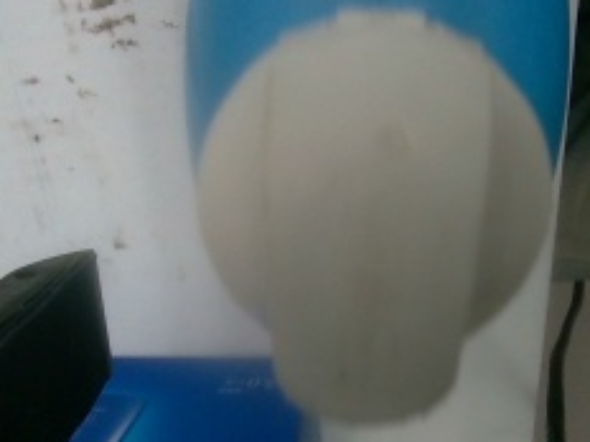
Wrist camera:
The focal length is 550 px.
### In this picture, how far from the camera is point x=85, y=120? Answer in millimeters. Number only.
318

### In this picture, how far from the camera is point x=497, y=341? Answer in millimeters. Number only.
332

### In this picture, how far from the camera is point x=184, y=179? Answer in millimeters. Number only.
323

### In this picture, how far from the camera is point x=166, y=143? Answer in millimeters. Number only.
317

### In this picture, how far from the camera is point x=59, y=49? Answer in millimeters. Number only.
307

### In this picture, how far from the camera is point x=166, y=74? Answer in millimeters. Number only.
305

